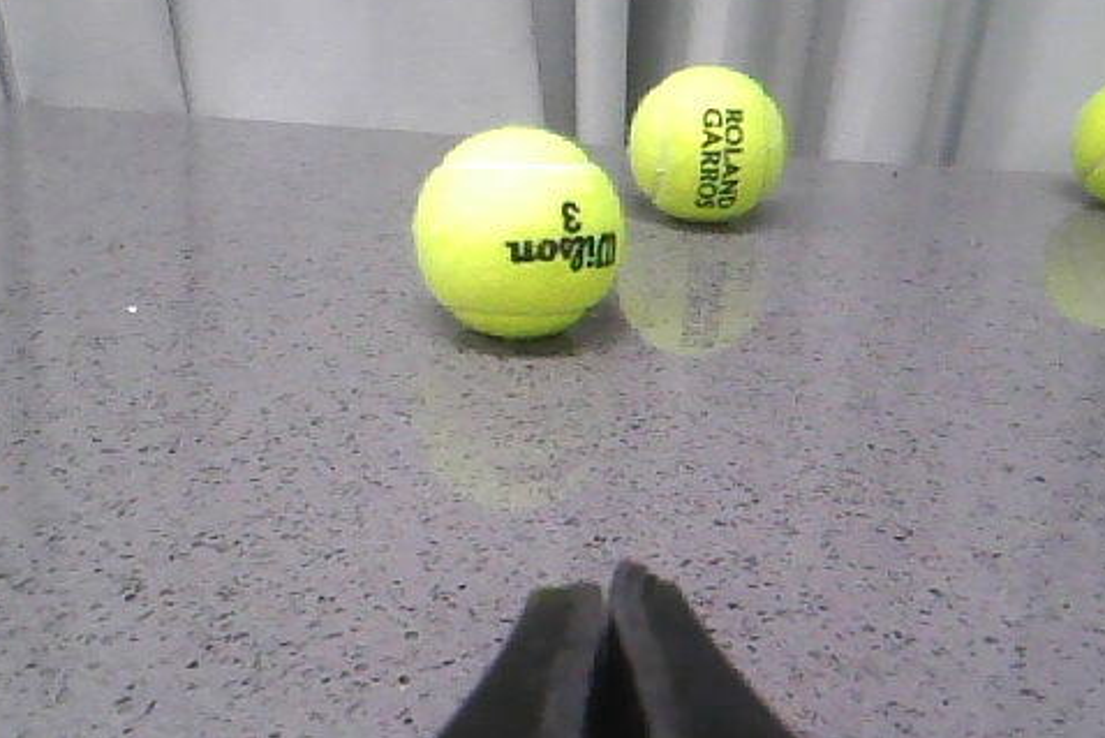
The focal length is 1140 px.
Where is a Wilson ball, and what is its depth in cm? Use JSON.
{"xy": [521, 232], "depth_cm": 33.7}
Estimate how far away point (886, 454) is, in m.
0.32
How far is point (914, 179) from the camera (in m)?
0.60
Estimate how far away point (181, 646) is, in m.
0.23
